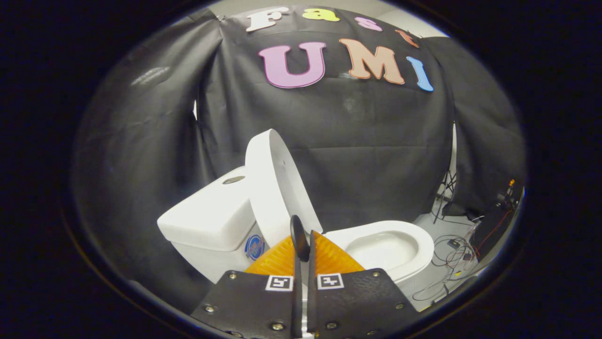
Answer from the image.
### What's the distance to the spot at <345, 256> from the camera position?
Around 96mm

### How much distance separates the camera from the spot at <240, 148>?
Around 664mm

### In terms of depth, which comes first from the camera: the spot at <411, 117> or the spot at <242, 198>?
The spot at <242, 198>

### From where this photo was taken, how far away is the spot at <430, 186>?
Around 765mm

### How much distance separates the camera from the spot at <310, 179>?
Around 733mm

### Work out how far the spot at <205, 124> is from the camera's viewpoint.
Around 556mm

